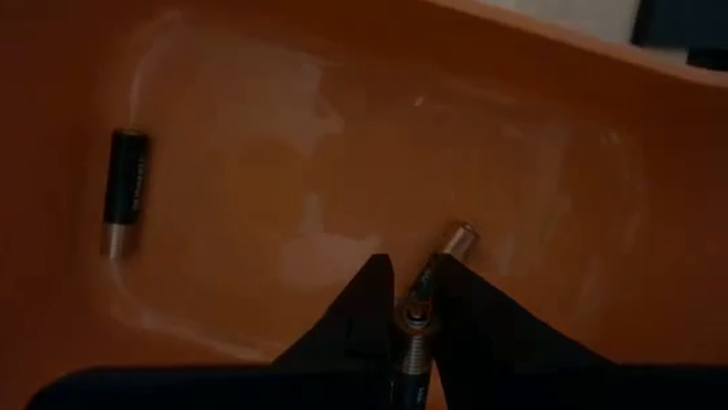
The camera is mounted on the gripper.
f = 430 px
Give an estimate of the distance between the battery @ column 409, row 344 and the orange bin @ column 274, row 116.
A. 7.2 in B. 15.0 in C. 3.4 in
C
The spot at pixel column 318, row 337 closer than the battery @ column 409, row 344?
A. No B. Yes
B
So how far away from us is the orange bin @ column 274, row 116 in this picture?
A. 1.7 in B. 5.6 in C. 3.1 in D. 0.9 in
B
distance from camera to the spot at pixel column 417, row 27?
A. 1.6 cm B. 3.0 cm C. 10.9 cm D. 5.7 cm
C
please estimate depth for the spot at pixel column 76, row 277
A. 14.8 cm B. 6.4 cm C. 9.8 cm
A
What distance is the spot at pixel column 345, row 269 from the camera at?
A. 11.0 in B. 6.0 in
B
